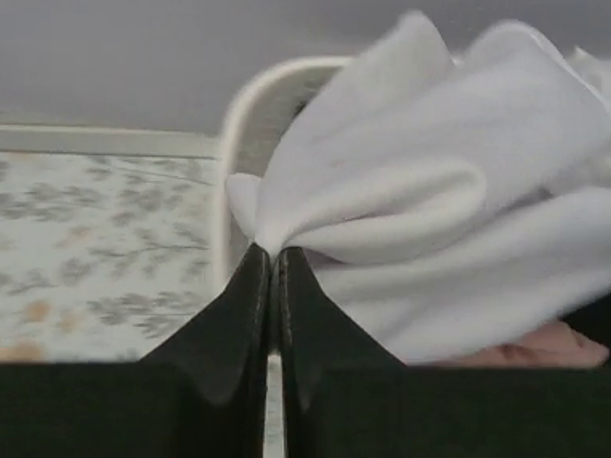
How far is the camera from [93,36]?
1.561 feet

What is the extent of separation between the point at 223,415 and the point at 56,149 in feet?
1.79

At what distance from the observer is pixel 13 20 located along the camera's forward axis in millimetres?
463

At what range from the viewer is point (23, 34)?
47.7 centimetres

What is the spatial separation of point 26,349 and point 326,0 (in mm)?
337

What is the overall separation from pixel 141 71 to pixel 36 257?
0.17 metres

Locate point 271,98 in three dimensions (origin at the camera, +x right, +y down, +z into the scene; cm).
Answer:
(-2.6, -10.0, 47.4)

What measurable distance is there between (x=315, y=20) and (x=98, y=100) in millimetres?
220

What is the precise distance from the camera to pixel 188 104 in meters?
0.55

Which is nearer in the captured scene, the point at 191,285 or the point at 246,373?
the point at 246,373

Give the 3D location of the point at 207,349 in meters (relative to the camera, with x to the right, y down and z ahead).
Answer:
(-0.013, 0.016, 0.085)

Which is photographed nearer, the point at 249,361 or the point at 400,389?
the point at 400,389

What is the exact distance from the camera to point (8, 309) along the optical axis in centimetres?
47.9

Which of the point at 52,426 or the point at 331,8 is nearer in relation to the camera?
the point at 52,426

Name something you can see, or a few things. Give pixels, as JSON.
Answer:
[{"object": "white t-shirt", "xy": [473, 176]}]

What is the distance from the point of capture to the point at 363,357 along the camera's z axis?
0.277 ft

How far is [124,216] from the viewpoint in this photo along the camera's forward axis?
51.4cm

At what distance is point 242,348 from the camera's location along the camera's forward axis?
0.09 m
